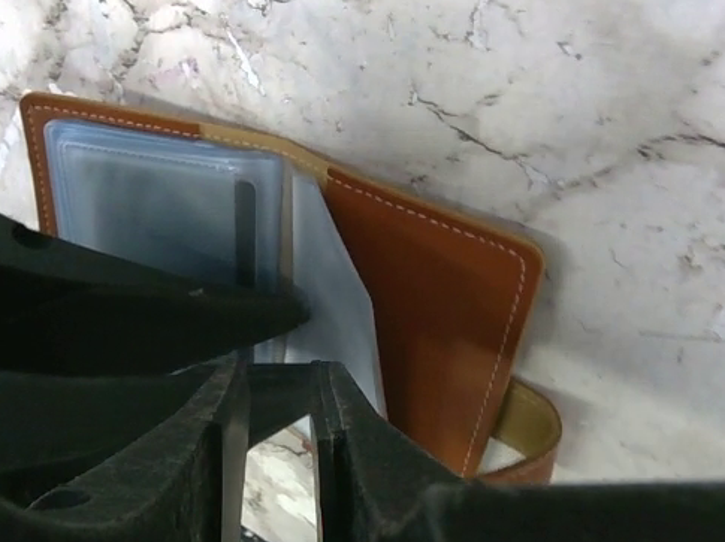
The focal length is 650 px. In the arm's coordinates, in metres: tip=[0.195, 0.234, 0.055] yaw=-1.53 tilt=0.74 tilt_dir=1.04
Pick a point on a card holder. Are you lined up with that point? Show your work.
Card holder: pixel (449, 272)
Going straight down, the gripper lands at: (370, 303)
Gap right in the picture: about 0.021 m
Gap up in the picture: about 0.014 m
Picture right, in the arm's axes = (cos(yaw), sin(yaw)) = (cos(-1.53), sin(-1.53)) = (0.041, -0.999)
Picture up, in the arm's axes = (-sin(yaw), cos(yaw)) = (0.999, 0.041)
Move = gap right * picture right + gap up * picture up = 0.021 * (0.041, -0.999) + 0.014 * (0.999, 0.041) = (0.015, -0.020) m
Goal = tip + move = (0.195, 0.234) + (0.015, -0.020) = (0.210, 0.214) m
Length of the move = sqrt(0.015^2 + (-0.020)^2) = 0.025 m
Lined up (within 0.02 m)? 0.025 >= 0.02, so no
